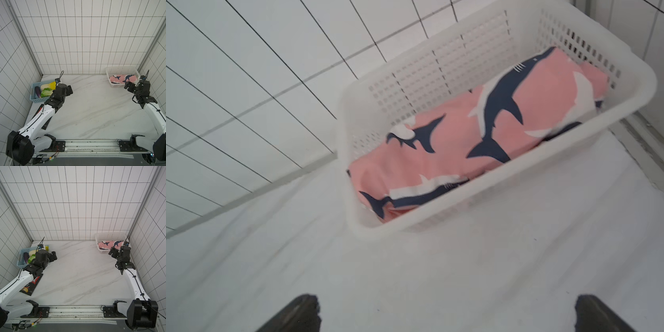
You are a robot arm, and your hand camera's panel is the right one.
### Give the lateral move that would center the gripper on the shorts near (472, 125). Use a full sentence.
The sideways correction needed to align the end effector with the shorts near (472, 125) is 2.4 centimetres right.

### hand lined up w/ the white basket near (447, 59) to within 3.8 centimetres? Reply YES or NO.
YES.

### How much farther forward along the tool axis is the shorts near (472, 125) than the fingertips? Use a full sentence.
To be level with the shorts near (472, 125), the gripper must still advance 24.6 centimetres.

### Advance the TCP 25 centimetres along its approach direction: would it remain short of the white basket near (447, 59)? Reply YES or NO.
YES.

